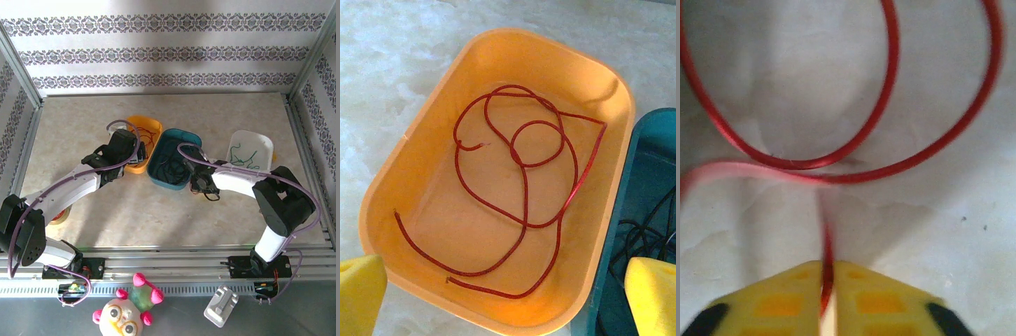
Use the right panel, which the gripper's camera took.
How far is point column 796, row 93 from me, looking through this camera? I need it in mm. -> about 89 mm
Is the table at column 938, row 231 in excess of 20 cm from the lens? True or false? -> false
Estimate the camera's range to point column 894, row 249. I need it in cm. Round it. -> about 10 cm
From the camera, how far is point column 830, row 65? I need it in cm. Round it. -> about 9 cm
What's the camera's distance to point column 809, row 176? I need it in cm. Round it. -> about 9 cm
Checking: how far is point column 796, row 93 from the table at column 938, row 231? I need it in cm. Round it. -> about 7 cm
